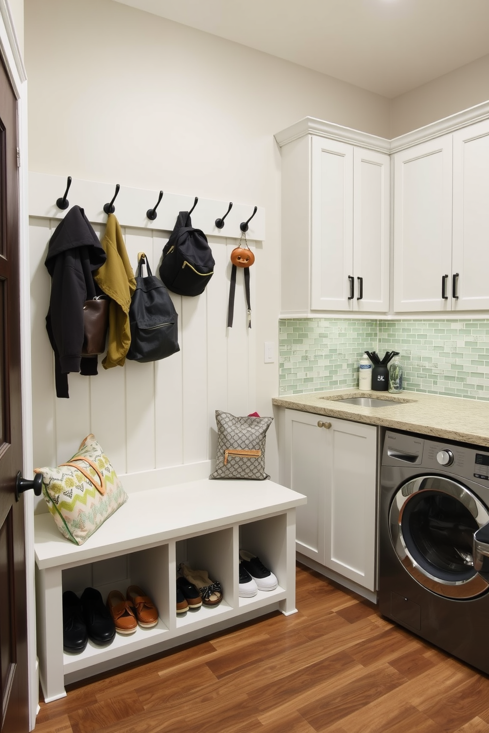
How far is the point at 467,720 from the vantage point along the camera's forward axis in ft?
5.57

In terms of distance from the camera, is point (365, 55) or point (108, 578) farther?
point (365, 55)

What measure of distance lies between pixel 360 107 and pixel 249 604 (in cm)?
285

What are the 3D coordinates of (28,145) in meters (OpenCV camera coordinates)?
(-0.89, -0.91, 2.09)

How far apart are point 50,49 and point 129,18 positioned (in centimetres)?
43

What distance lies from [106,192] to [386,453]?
1.66 m

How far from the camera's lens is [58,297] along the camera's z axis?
1990 millimetres

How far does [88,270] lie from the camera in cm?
203

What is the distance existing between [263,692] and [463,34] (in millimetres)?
3089

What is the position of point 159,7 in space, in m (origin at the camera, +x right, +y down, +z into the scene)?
(-0.38, -1.63, 2.30)

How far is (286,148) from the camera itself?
9.05 feet

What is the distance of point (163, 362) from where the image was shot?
7.98 ft

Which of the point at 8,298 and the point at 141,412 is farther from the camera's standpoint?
the point at 141,412

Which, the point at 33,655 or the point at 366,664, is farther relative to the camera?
the point at 366,664

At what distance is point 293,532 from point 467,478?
817 millimetres

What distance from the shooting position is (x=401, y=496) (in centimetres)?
214

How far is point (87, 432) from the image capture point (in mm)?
2244

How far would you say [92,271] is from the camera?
2078 mm

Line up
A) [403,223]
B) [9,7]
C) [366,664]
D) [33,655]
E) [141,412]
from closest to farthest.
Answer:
[9,7], [33,655], [366,664], [141,412], [403,223]

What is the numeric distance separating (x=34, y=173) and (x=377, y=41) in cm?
186

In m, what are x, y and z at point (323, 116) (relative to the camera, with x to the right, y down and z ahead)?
(0.46, -1.46, 2.96)

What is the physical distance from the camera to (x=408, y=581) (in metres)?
2.14

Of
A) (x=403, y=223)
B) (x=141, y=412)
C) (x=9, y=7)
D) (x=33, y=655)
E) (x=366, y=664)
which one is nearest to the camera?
(x=9, y=7)
